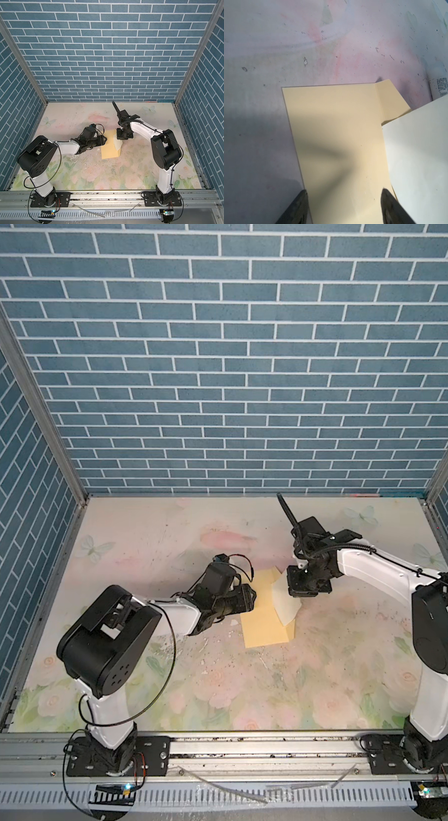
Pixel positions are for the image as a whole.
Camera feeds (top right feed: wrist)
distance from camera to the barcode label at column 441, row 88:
217 mm
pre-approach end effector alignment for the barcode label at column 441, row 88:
right: 172 mm, then up: 40 mm
